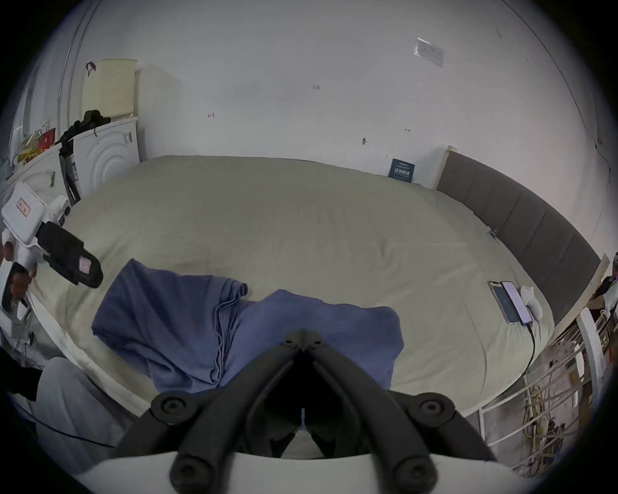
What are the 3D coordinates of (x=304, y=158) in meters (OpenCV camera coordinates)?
(-0.024, -0.546, 1.083)

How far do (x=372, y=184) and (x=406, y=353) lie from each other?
0.753 m

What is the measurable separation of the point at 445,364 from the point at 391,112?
1.240 metres

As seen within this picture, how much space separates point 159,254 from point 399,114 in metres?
1.324

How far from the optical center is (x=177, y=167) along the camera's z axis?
0.733 m

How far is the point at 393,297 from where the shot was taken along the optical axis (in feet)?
0.979

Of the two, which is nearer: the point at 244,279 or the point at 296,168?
the point at 244,279

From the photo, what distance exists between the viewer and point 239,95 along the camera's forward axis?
32.68 inches

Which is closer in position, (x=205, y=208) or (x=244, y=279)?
(x=244, y=279)

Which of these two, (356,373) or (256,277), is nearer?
(356,373)

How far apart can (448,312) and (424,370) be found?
0.466 ft

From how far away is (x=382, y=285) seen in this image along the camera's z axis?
31.7cm

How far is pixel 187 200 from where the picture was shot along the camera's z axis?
0.455 metres

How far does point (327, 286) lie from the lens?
0.300 meters

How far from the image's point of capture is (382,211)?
1.861 feet

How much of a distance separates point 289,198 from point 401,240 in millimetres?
334

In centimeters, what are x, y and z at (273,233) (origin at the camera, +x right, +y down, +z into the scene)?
(-7.4, -2.8, 38.6)

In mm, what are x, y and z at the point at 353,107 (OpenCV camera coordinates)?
(264, -815, 886)

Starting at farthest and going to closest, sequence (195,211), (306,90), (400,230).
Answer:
(306,90), (400,230), (195,211)

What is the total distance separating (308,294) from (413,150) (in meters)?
1.227

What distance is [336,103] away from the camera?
87.6cm

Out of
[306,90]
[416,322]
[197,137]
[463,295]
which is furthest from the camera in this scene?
[197,137]

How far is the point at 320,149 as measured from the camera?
104.8cm
